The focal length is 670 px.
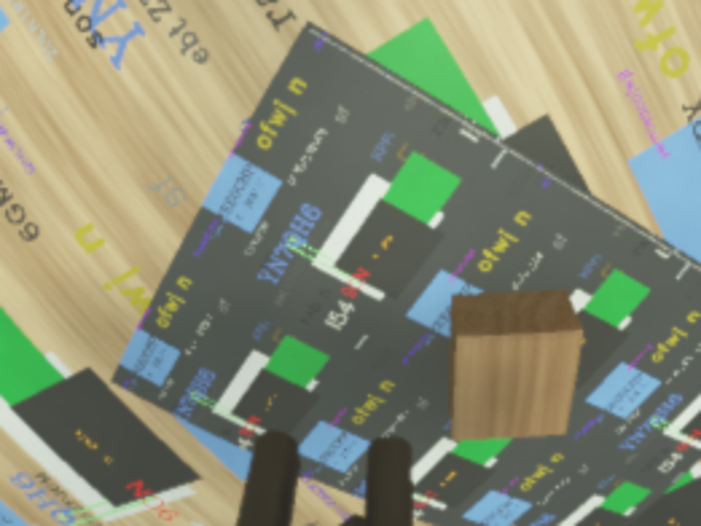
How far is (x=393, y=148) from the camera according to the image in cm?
18.2

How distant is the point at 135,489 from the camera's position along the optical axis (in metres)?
0.284

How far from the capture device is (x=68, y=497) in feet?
0.964

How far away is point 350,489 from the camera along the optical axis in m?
0.254

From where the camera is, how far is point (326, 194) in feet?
0.624

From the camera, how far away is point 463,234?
19.4cm
